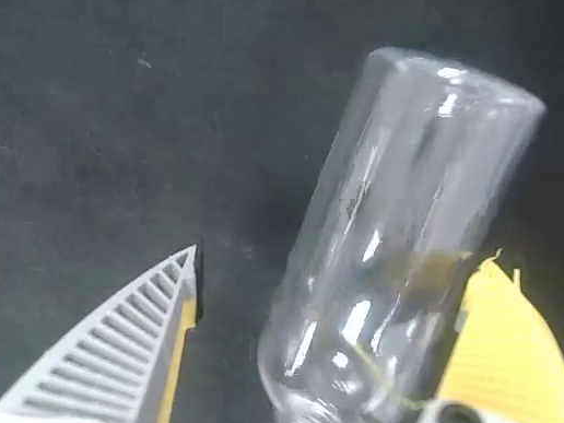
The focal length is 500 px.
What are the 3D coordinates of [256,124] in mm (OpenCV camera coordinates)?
(-7, -25, 142)

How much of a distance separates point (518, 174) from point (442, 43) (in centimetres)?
4.3

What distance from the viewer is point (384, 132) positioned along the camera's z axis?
0.429 ft

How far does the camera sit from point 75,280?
6.05 inches

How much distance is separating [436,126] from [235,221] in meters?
0.062

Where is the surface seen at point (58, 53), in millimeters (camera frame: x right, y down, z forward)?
(-64, -45, 138)

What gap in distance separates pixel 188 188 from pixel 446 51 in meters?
0.082

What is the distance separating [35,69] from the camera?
0.139 meters

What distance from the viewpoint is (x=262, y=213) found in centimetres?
14.8

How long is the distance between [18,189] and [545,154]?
15.4 centimetres

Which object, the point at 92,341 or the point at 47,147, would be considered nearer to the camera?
the point at 92,341

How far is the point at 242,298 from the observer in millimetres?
154

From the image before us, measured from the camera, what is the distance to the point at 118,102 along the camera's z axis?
0.141m

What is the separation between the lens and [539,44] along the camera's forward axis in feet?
0.448

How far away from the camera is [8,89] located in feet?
0.462

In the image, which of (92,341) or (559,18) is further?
(559,18)

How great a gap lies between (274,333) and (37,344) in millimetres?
78

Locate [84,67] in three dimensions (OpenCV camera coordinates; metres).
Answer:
(-0.057, -0.041, 0.139)

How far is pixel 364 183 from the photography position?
0.437ft

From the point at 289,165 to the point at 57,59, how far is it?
0.240ft

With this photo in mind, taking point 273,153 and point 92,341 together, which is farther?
point 273,153
